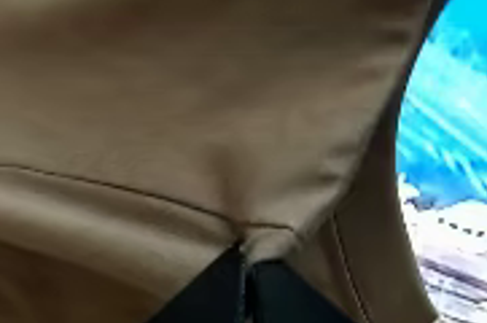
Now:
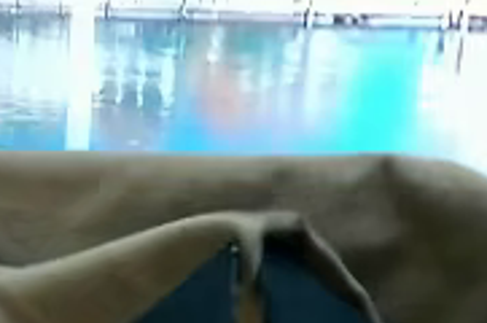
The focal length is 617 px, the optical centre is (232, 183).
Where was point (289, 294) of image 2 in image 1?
on the gripper
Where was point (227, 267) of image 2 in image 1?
on the gripper
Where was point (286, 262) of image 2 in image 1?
on the gripper
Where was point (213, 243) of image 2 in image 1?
moved
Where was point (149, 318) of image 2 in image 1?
on the gripper
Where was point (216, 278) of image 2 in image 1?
on the gripper
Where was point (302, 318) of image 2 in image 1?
on the gripper
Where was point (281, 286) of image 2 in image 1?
on the gripper
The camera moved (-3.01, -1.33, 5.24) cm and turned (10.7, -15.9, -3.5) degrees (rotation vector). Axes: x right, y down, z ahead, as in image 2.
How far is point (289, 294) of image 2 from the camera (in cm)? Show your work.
In image 1: it moves with the camera, so can't triangulate
Depth by eye: about 13.1 cm
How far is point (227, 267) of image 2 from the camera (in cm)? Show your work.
In image 1: it moves with the camera, so can't triangulate
Depth by eye: about 14.6 cm
